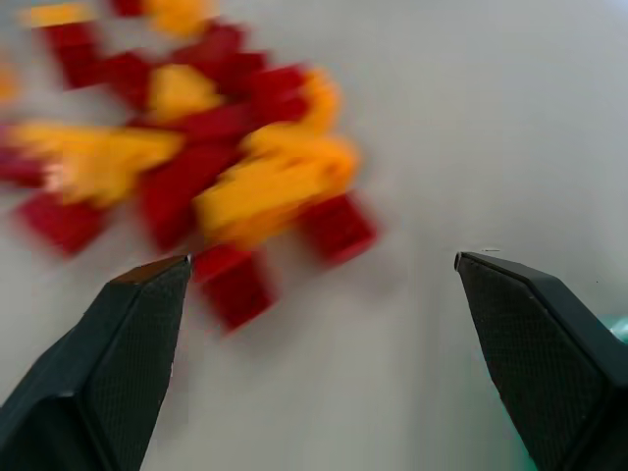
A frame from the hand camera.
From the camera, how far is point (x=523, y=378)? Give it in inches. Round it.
About 3 in
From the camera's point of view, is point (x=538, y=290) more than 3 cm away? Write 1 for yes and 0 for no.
1
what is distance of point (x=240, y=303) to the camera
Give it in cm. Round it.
About 14 cm
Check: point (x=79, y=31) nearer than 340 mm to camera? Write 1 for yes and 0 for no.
1
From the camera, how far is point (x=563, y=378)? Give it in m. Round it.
About 0.06 m
